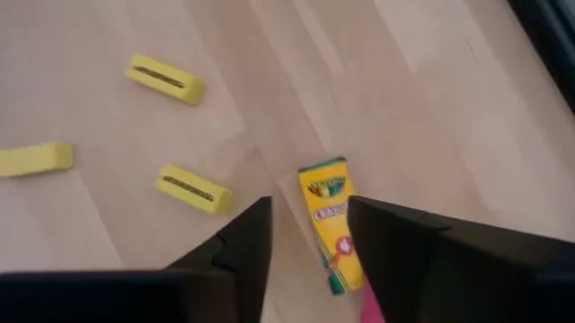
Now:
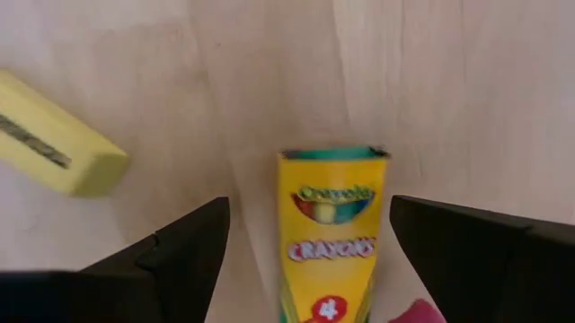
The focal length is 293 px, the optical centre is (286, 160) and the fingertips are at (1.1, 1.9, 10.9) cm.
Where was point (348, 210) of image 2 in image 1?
[335, 188]
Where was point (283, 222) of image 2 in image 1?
[307, 201]
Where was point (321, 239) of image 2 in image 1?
[328, 206]
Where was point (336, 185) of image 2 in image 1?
[326, 178]
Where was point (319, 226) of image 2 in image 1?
[324, 200]
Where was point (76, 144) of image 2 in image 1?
[214, 190]
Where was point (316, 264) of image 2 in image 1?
[329, 219]
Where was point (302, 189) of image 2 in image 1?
[311, 183]
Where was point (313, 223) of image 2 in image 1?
[321, 199]
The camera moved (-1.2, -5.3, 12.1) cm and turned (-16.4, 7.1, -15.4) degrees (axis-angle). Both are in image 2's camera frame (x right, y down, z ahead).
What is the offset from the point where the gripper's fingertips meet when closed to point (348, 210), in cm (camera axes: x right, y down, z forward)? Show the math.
Match in image 1: (335, 188)
Lens distortion: small
Without the rotation = (335, 188) rotated by (16.4, -7.1, 15.4) degrees = (301, 112)
Parallax in y = 112 − 210 = -98 px
Pixels from centre = 112 − 160 = -48 px
Depth = (focal length × move down − pixels from centre × move ahead) ÷ parallax = (293 × (-5.3) − (-48) × 12.1) ÷ (-98) = (-1552.9 − (-580.8)) ÷ (-98) = -972.1 ÷ (-98) = 9.9 cm
Right of the camera = (x − centre x) × depth ÷ focal length = (348 − 286) × 9.9 ÷ 293 = 2.1 cm
Down from the camera = (y − centre y) × depth ÷ focal length = (210 − 160) × 9.9 ÷ 293 = 1.7 cm
From the fingertips = (right, down, depth) − fingertips = (2.1, 1.7, 9.9) − (1.1, 1.9, 10.9) = (1.0, -0.2, -1.0) cm
Between the fingers? yes
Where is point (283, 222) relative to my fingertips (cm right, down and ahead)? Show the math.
Match in image 1: (307, 201)
Lens distortion: small
Without the rotation = (307, 201) rotated by (16.4, -7.1, 15.4) degrees = (270, 117)
Parallax in y = 117 − 222 = -105 px
Pixels from centre = 117 − 160 = -43 px
Depth = (focal length × move down − pixels from centre × move ahead) ÷ parallax = (293 × (-5.3) − (-43) × 12.1) ÷ (-105) = (-1552.9 − (-520.3)) ÷ (-105) = -1032.6 ÷ (-105) = 9.8 cm
Right of the camera = (x − centre x) × depth ÷ focal length = (283 − 286) × 9.8 ÷ 293 = -0.1 cm
Down from the camera = (y − centre y) × depth ÷ focal length = (222 − 160) × 9.8 ÷ 293 = 2.1 cm
From the fingertips = (right, down, depth) − fingertips = (-0.1, 2.1, 9.8) − (1.1, 1.9, 10.9) = (-1.2, 0.2, -1.1) cm
Between the fingers? yes
